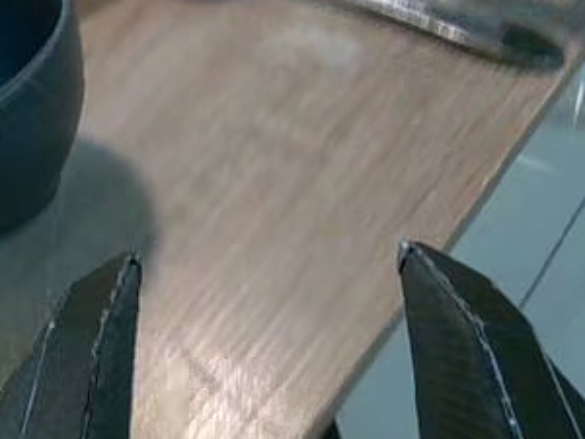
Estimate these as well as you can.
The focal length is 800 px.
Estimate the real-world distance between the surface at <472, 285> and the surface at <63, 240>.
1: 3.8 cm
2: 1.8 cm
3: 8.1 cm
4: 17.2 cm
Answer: 4
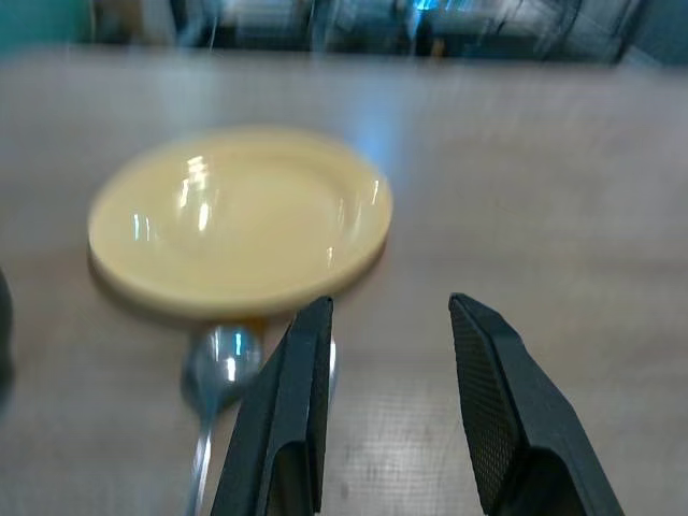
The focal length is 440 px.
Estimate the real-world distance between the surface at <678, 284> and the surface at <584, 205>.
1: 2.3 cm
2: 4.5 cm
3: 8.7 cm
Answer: 3
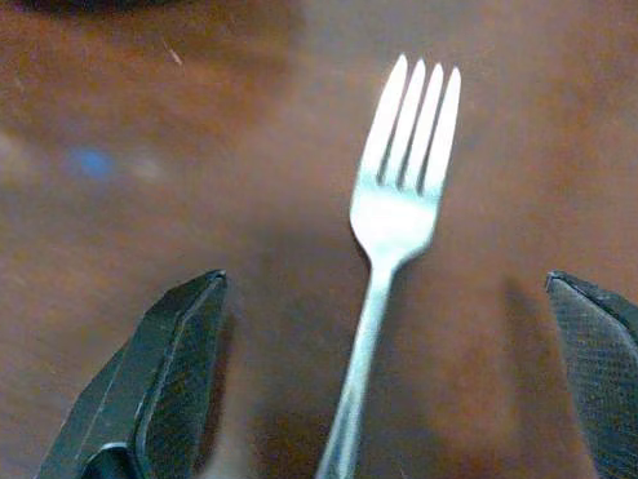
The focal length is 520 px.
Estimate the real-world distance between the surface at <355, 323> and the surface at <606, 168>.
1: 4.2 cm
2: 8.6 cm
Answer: 2
